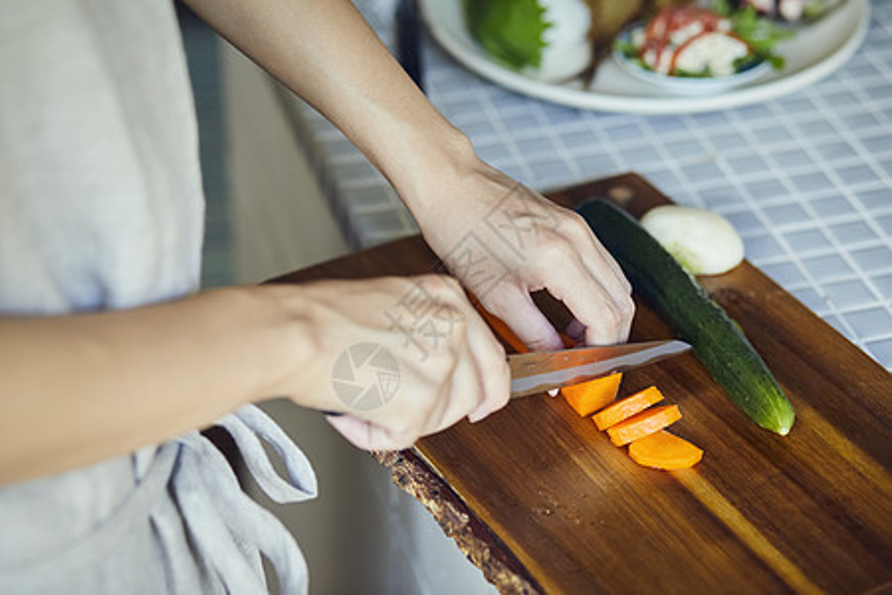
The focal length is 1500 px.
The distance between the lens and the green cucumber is 37.7 inches.
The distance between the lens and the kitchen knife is 34.7 inches.
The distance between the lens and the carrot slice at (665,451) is 34.7 inches.
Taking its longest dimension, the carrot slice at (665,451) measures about 1.7 inches.
